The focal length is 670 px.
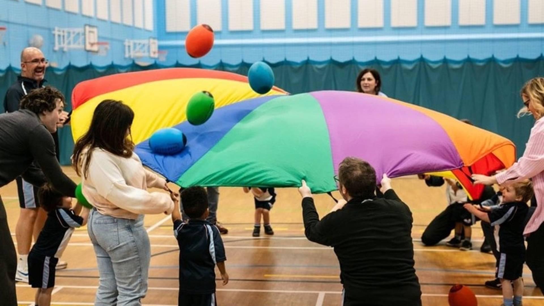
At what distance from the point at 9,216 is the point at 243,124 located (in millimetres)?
5021

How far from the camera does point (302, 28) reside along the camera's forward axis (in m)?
18.5

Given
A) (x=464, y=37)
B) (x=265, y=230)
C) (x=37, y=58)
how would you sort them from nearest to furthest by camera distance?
(x=37, y=58), (x=265, y=230), (x=464, y=37)

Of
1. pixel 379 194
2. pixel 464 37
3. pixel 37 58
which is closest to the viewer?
pixel 379 194

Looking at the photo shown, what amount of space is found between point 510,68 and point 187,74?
9592 mm

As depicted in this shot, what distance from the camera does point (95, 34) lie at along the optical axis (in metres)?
16.5

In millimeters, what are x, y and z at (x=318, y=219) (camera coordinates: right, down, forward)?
(233, 332, 3338)

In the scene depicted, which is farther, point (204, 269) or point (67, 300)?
point (67, 300)

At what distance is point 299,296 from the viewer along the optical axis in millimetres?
5055

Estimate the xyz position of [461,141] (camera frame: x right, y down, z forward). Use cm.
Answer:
(123, -7, 434)

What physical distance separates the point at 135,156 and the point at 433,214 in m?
5.66

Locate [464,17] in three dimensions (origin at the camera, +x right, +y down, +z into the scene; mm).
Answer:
(5122, -3602, 17812)

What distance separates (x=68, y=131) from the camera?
46.1ft

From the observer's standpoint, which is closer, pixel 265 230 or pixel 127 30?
pixel 265 230

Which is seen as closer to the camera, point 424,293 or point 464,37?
point 424,293

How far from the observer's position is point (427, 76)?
13578 millimetres

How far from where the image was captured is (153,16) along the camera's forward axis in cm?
1950

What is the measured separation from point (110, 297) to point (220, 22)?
15.7 meters

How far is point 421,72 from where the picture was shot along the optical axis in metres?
13.6

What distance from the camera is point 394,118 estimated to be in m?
4.46

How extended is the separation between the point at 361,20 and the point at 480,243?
12.2 metres

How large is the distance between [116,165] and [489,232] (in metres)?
3.10

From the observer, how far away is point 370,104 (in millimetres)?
4652
